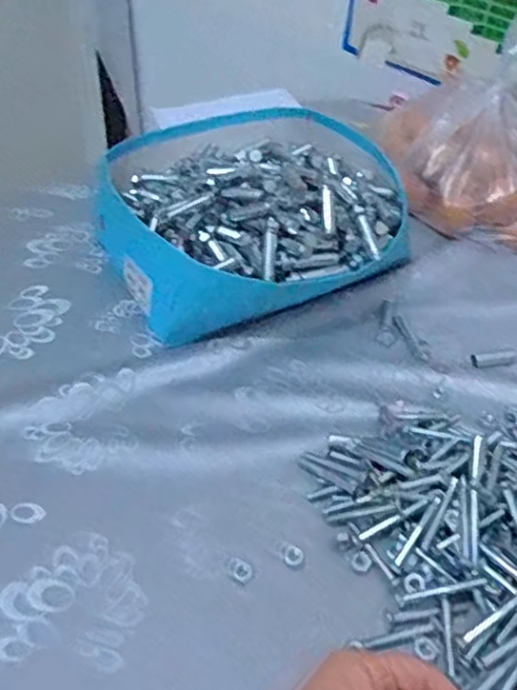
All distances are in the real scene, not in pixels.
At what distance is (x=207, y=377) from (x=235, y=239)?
0.391ft

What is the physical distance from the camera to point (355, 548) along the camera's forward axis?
495 millimetres

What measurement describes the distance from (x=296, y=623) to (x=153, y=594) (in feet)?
0.301

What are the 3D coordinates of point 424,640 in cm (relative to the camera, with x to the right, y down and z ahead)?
(10.0, 17.3, 45.9)

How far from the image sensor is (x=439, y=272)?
687 mm

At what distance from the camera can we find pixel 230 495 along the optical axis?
0.521 meters

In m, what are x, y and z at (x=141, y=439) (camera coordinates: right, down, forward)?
(-0.091, 0.068, 0.552)

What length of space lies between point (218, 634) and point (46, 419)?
0.208 m

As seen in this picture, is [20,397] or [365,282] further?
[365,282]

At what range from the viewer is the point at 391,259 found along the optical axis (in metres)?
0.691

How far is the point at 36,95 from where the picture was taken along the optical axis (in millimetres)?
1309

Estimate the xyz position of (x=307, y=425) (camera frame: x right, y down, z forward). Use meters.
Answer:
(0.038, 0.059, 0.564)

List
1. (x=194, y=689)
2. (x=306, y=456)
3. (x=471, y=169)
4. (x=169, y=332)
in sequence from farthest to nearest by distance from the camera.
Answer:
(x=471, y=169) → (x=169, y=332) → (x=306, y=456) → (x=194, y=689)

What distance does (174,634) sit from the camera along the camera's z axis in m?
0.460

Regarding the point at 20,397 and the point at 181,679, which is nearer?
the point at 181,679

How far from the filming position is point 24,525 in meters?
0.500

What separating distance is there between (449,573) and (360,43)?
773 mm

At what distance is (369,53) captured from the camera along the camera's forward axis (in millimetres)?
974

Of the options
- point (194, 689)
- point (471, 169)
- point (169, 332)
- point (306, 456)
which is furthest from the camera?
point (471, 169)

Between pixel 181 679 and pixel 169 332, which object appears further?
pixel 169 332

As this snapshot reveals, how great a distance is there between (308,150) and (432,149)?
0.494 ft

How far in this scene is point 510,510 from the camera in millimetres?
489

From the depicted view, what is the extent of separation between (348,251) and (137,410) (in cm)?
22.0
